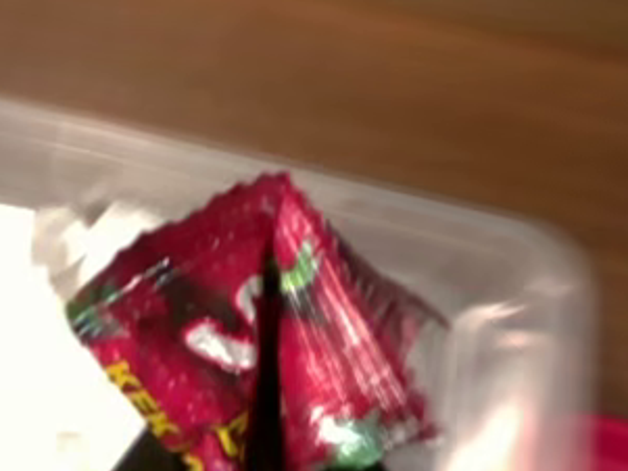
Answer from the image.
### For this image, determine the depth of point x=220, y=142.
30.8 cm

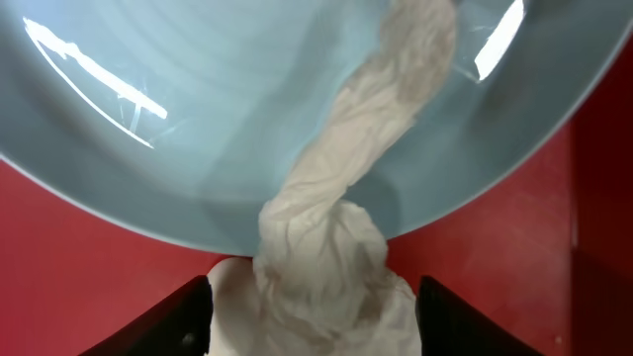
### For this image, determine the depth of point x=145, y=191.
9.5 cm

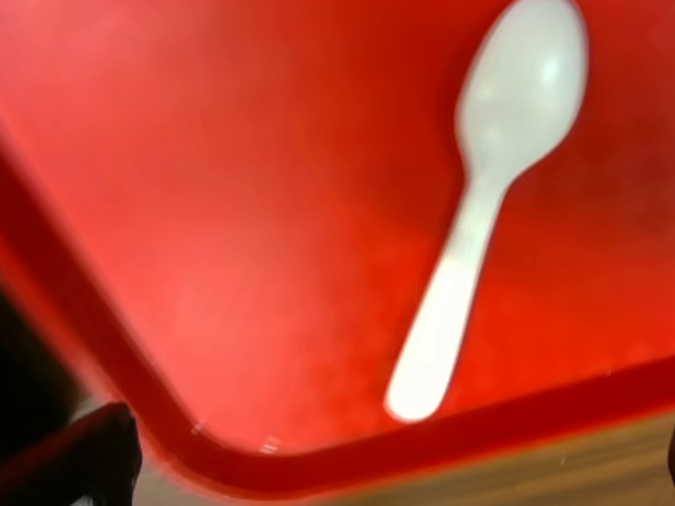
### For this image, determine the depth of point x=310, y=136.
16.6 cm

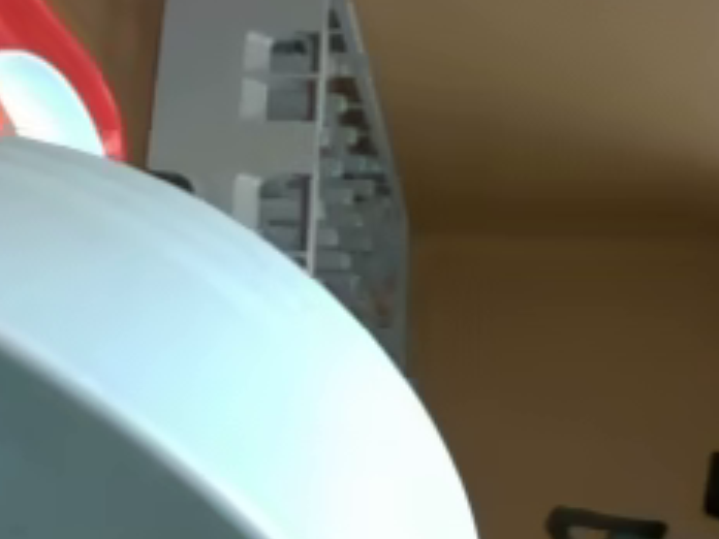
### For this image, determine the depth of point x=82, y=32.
53.3 cm

